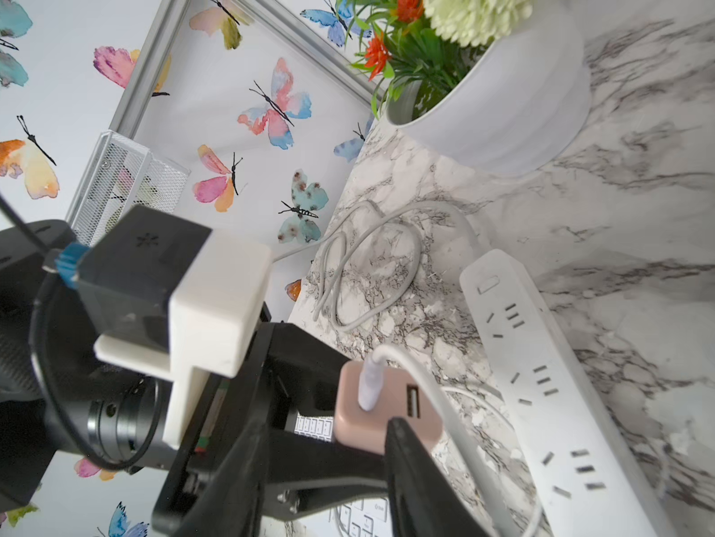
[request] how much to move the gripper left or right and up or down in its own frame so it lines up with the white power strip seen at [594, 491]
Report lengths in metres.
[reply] right 0.129, down 0.062
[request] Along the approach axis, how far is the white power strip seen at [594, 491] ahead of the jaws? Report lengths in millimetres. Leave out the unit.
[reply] 20
